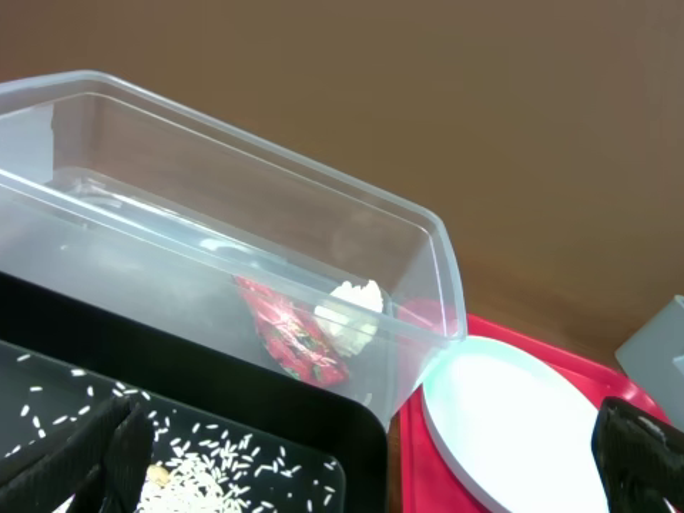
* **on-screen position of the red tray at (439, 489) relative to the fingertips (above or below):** below
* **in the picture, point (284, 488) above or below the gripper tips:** below
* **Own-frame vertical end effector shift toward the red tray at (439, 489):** down
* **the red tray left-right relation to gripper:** right
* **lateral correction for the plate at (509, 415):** right
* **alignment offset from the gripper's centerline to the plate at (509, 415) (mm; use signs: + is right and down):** (113, 213)
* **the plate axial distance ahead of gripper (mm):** 215
